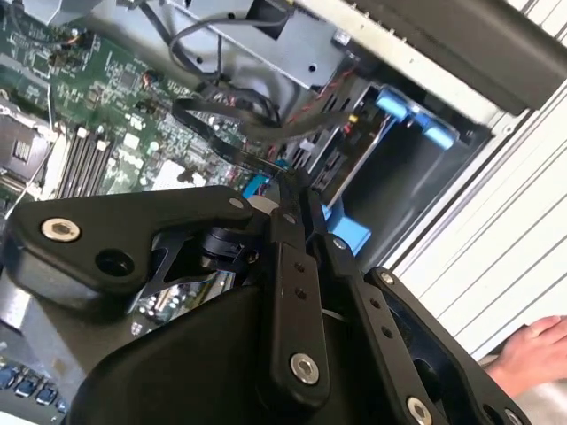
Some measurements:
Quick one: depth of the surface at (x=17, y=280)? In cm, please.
6.5 centimetres
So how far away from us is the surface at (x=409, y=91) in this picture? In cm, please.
18.1 centimetres
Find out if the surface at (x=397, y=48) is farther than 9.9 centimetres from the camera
Yes
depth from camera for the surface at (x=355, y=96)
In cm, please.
19.5 centimetres
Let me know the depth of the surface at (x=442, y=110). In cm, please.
18.3 centimetres
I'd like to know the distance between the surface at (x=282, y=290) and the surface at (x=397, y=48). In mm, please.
135 millimetres
